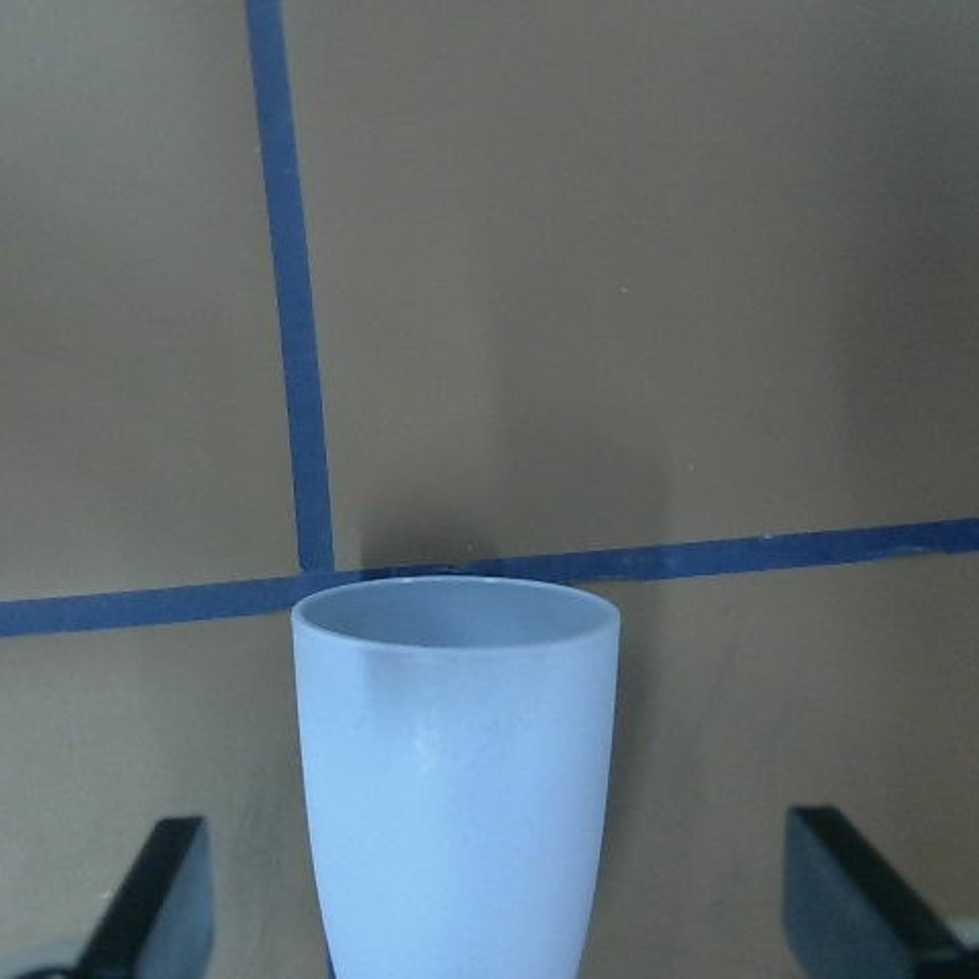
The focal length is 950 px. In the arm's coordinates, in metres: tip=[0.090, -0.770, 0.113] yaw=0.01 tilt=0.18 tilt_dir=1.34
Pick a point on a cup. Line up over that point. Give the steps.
Cup: at (459, 694)
Going straight down, the gripper lands at: (473, 785)
Gap right in the image ≈ -0.003 m
Gap up in the image ≈ 0.020 m
Image right, in the arm's axes = (cos(yaw), sin(yaw)) = (cos(0.01), sin(0.01)) = (1.000, 0.010)
Image up, in the arm's axes = (-sin(yaw), cos(yaw)) = (-0.010, 1.000)
Move = gap right * image right + gap up * image up = -0.003 * (1.000, 0.010) + 0.020 * (-0.010, 1.000) = (-0.003, 0.020) m
New position = tip + move = (0.090, -0.770) + (-0.003, 0.020) = (0.087, -0.750) m
Distance to move = sqrt((-0.003)^2 + 0.020^2) = 0.02022 m
Lined up to begin with (within 0.02 m)? 0.02022 >= 0.02, so no
